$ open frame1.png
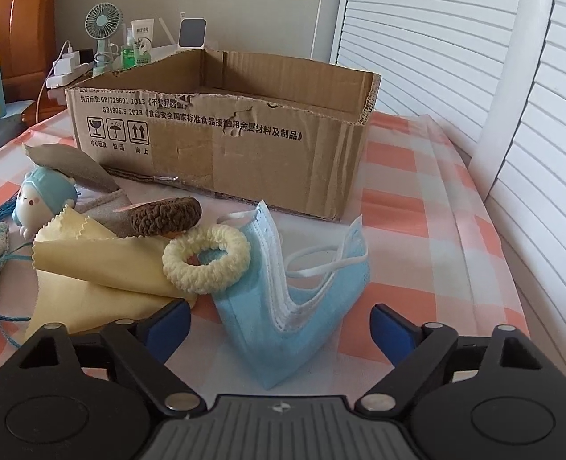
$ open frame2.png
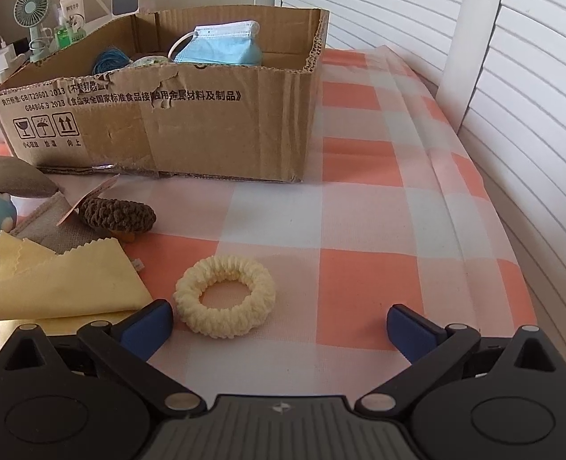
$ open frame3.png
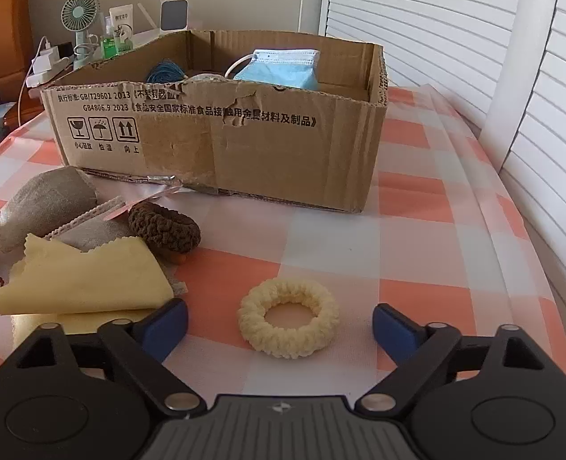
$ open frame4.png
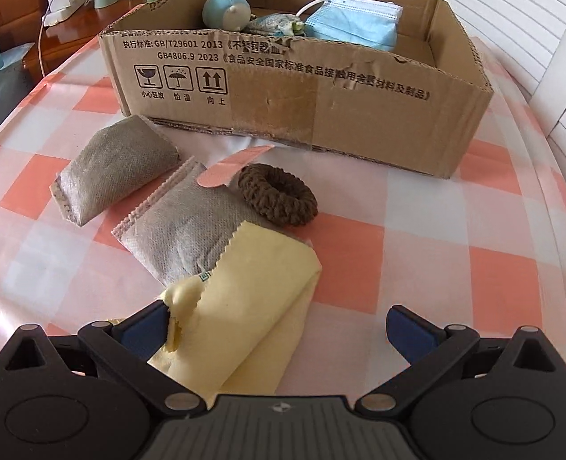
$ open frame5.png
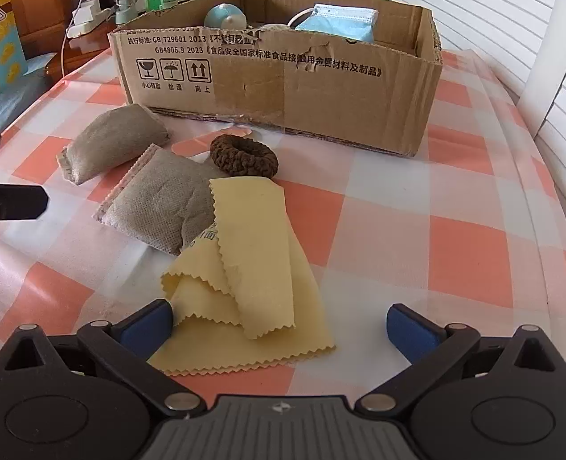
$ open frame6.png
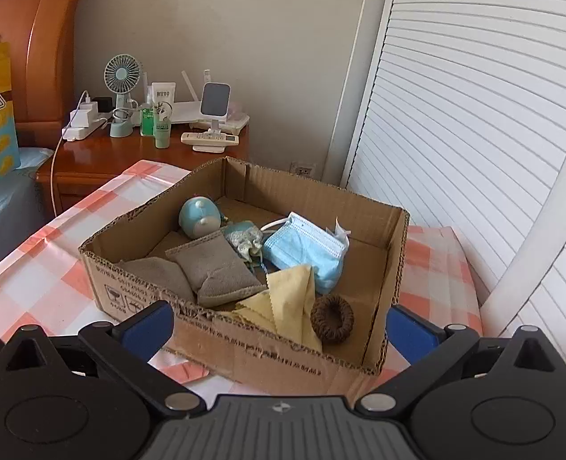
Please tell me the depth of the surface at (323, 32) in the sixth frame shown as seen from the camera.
0.847 metres, roughly.
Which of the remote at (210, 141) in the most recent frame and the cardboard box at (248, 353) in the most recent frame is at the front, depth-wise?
The cardboard box sits closer.
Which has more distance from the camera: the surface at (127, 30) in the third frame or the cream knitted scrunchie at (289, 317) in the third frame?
The surface at (127, 30) in the third frame is farther.
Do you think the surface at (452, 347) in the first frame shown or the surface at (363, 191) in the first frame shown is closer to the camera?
The surface at (452, 347) in the first frame shown is closest.
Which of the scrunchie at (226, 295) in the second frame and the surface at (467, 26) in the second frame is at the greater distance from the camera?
The surface at (467, 26) in the second frame, it's more distant.
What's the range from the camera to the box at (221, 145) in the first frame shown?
Roughly 0.223 metres.
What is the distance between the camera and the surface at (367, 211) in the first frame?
Looks like 0.259 metres.
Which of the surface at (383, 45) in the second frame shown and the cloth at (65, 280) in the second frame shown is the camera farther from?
That's the surface at (383, 45) in the second frame shown.
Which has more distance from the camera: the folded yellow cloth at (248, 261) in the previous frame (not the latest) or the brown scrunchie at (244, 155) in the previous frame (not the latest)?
The brown scrunchie is farther.
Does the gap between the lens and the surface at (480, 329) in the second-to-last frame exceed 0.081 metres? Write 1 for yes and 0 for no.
1
